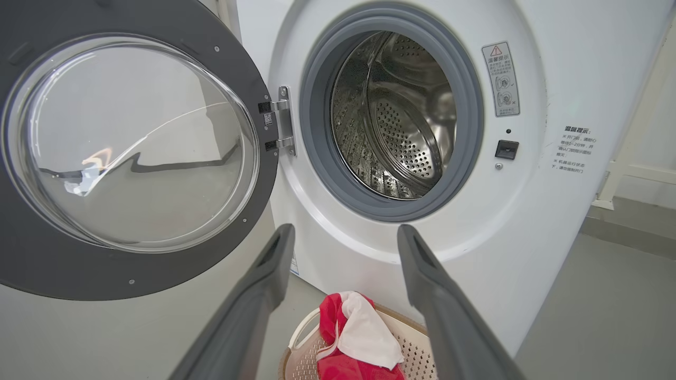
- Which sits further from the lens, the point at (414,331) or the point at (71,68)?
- the point at (414,331)
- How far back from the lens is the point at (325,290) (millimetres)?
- approximately 673 mm
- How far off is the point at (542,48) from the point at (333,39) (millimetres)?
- approximately 280 mm
